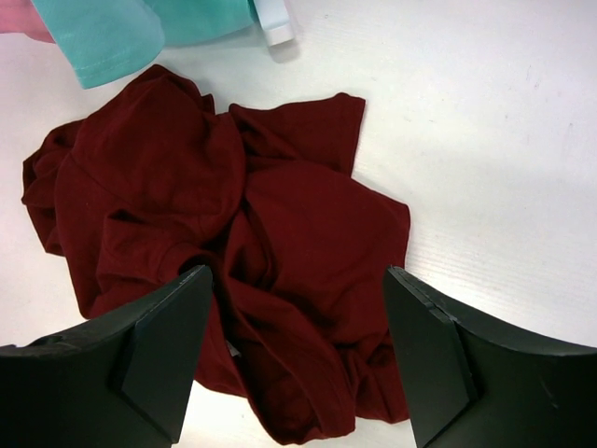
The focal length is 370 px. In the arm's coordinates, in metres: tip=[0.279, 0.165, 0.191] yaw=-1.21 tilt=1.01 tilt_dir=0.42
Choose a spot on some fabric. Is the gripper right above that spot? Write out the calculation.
Fabric: at (142, 191)
Spot straight below the gripper: (316, 276)
Gap right in the image ≈ -0.143 m
Gap up in the image ≈ 0.070 m
Image right, in the arm's axes = (cos(yaw), sin(yaw)) = (cos(-1.21), sin(-1.21)) = (0.353, -0.936)
Image up, in the arm's axes = (-sin(yaw), cos(yaw)) = (0.936, 0.353)
Move = gap right * image right + gap up * image up = -0.143 * (0.353, -0.936) + 0.070 * (0.936, 0.353) = (0.015, 0.159) m
Goal = tip + move = (0.279, 0.165) + (0.015, 0.159) = (0.294, 0.324) m
Distance to move = sqrt(0.015^2 + 0.159^2) = 0.160 m
Lined up (within 0.02 m)? 0.160 >= 0.02, so no
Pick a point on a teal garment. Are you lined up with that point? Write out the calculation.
Teal garment: at (108, 39)
Spot straight below the gripper: (316, 276)
Gap right in the image ≈ -0.115 m
Gap up in the image ≈ 0.139 m
Image right, in the arm's axes = (cos(yaw), sin(yaw)) = (cos(-1.21), sin(-1.21)) = (0.353, -0.936)
Image up, in the arm's axes = (-sin(yaw), cos(yaw)) = (0.936, 0.353)
Move = gap right * image right + gap up * image up = -0.115 * (0.353, -0.936) + 0.139 * (0.936, 0.353) = (0.090, 0.157) m
Goal = tip + move = (0.279, 0.165) + (0.090, 0.157) = (0.369, 0.322) m
Distance to move = sqrt(0.090^2 + 0.157^2) = 0.181 m
Lined up (within 0.02 m)? 0.181 >= 0.02, so no
